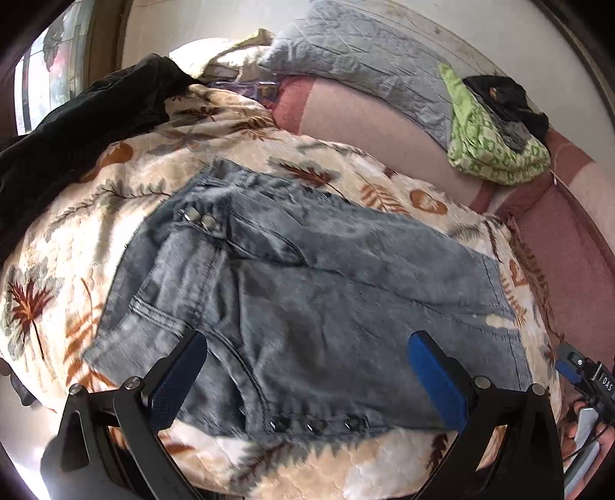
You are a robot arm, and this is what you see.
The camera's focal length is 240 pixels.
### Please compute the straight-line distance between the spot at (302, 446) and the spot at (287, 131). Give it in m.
0.645 metres

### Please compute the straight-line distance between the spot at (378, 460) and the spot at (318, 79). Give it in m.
0.785 metres

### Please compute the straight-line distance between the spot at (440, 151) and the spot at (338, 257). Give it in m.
0.575 metres

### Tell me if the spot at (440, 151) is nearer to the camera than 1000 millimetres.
yes

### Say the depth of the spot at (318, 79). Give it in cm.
50.9 centimetres

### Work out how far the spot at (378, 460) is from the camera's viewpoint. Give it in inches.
6.3 inches

